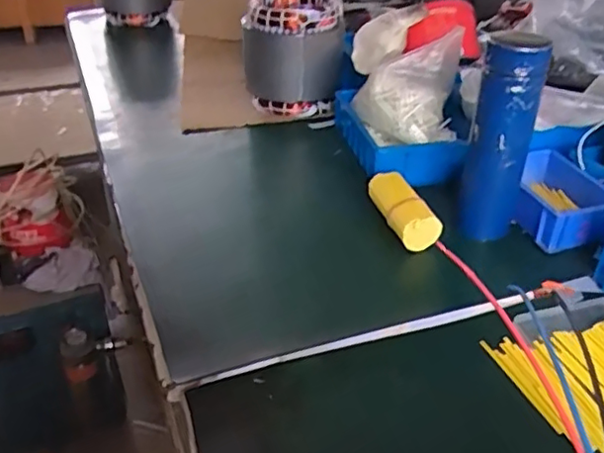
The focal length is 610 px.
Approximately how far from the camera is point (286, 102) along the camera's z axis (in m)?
0.970

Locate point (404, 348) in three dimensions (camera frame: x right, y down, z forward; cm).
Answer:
(9.4, 11.2, 55.9)

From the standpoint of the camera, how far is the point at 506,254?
709 mm

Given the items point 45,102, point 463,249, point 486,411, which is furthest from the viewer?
point 45,102

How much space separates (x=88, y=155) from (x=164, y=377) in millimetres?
1695

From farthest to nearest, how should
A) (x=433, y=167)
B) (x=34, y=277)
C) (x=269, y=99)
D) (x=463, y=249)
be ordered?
(x=34, y=277), (x=269, y=99), (x=433, y=167), (x=463, y=249)

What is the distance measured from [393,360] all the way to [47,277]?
87.3cm

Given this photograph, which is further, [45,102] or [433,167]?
[45,102]

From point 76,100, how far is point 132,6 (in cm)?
112.2

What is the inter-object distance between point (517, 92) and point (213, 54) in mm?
762

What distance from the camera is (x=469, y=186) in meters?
0.692

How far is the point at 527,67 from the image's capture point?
59.8cm

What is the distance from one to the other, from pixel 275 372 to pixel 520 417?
216 mm

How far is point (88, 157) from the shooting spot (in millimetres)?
2081

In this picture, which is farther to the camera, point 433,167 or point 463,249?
point 433,167

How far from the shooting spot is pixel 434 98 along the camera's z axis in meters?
0.831

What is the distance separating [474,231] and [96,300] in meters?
0.798

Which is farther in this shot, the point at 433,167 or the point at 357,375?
the point at 433,167

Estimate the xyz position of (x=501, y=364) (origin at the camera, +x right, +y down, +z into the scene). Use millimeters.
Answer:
(182, 126, 552)

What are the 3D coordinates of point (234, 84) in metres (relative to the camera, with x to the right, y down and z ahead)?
(-0.116, -0.245, 1.067)

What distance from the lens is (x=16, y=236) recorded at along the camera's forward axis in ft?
4.111

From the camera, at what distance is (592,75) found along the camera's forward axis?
0.795m

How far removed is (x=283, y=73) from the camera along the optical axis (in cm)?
97.0
